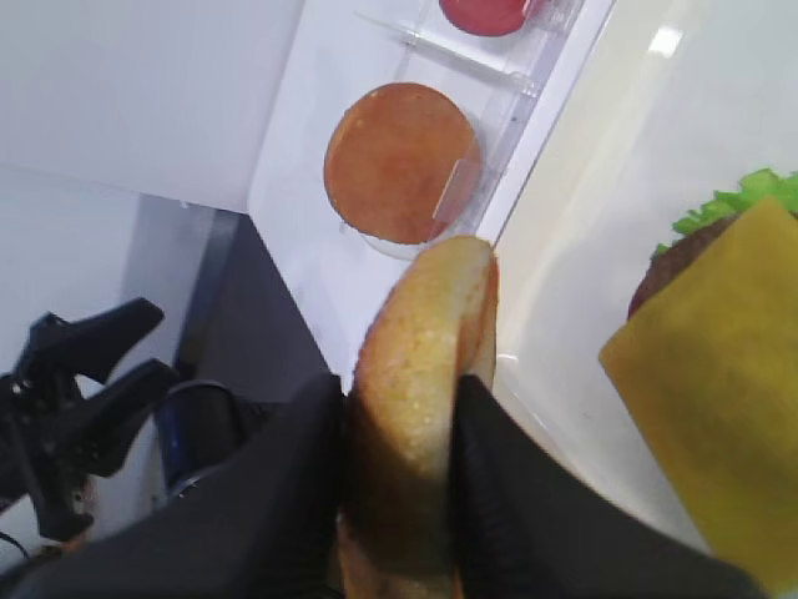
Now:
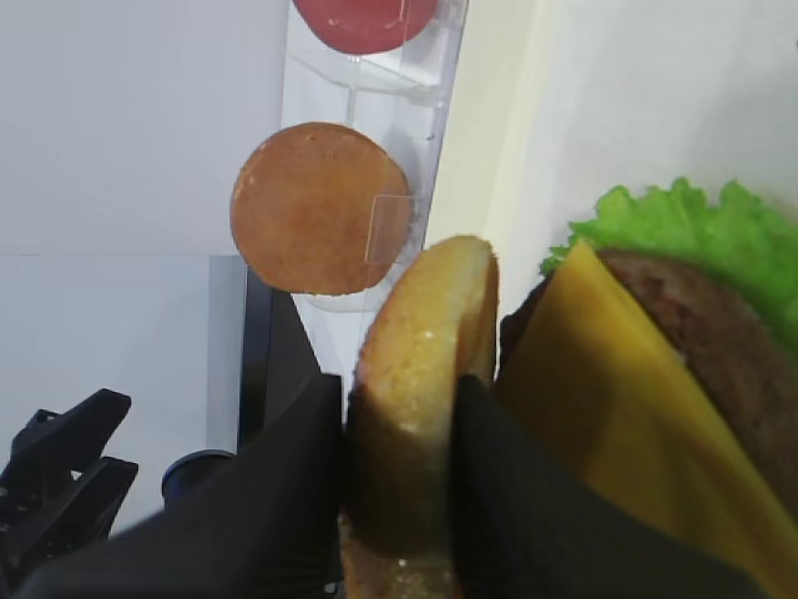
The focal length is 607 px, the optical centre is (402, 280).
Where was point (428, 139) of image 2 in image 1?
[509, 120]
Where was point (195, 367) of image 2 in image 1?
hidden
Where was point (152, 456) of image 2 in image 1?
hidden
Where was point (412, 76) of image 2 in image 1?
[493, 64]
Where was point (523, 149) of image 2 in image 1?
[626, 139]
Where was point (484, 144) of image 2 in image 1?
[589, 129]
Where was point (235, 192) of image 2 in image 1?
[340, 131]
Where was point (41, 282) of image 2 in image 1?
out of view
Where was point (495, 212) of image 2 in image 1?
[583, 188]
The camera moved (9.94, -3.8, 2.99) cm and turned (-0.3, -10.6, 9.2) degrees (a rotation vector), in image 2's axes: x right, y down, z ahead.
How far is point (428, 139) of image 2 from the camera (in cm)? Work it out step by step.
In image 1: (509, 120)
Lens distortion: small
Corrected for the turn = (509, 120) rotated by (0.3, 10.6, -9.2) degrees = (601, 84)
Parallax in x = 601 - 428 = 173 px
Pixels from centre = 601 - 402 = 199 px
Depth = (focal length * move right - pixels from centre * move ahead) / parallax = (607 * 9.94 - 199 * 2.99) / 173 = (6033.58 - 595.01) / 173 = 5438.57 / 173 = 31.4 cm
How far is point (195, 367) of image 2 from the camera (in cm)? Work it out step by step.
In image 1: hidden, so can't triangulate
Depth ~ 102.8 cm
